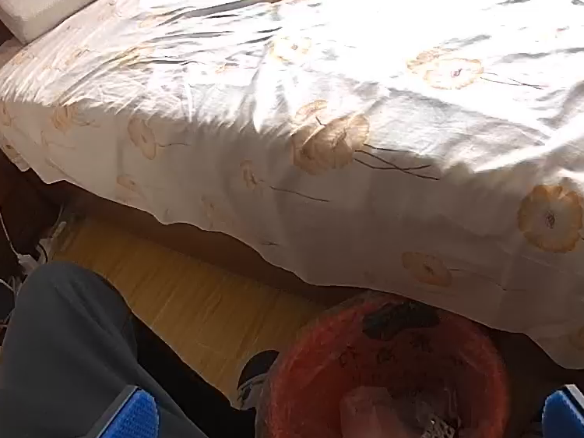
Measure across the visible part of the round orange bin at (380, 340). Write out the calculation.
Physical span ~ 32.3 cm
Opposite edges: (266, 386), (507, 380)
Span in pixels = sqrt((507 - 266)**2 + (386 - 380)**2) = 241 px
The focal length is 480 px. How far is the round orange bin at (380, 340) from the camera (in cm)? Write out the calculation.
Depth = focal length * physical span / span in pixels = 480 * 32.3 / 241 = 64.3 cm
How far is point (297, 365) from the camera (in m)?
0.662
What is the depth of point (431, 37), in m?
0.579
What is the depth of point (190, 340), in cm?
104.8
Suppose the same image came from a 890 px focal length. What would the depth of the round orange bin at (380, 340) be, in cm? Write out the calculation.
Depth = focal length * physical span / span in pixels = 890 * 32.3 / 241 = 119.3 cm
